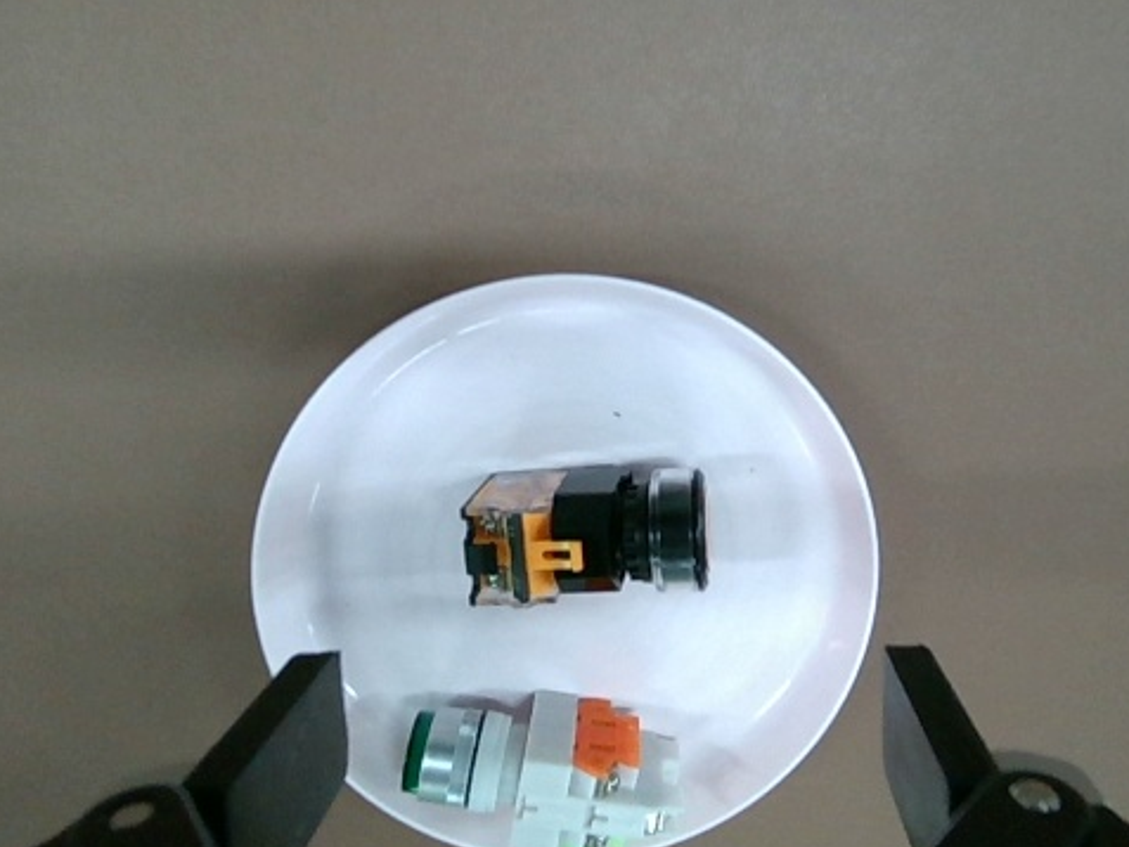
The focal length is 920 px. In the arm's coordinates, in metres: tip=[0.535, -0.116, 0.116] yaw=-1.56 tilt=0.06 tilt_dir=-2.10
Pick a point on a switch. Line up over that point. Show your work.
Switch: pixel (585, 538)
Where the gripper would land: (612, 500)
Gap right in the image ≈ -0.008 m
Gap up in the image ≈ -0.008 m
Image right, in the arm's axes = (cos(yaw), sin(yaw)) = (cos(-1.56), sin(-1.56)) = (0.011, -1.000)
Image up, in the arm's axes = (-sin(yaw), cos(yaw)) = (1.000, 0.011)
Move = gap right × image right + gap up × image up = -0.008 × (0.011, -1.000) + (-0.008) × (1.000, 0.011) = (-0.008, 0.008) m
New position = tip + move = (0.535, -0.116) + (-0.008, 0.008) = (0.527, -0.108) m
Distance to move = √((-0.008)² + 0.008²) = 0.011 m
Already lined up (within 0.02 m)? 0.011 < 0.02, so yes
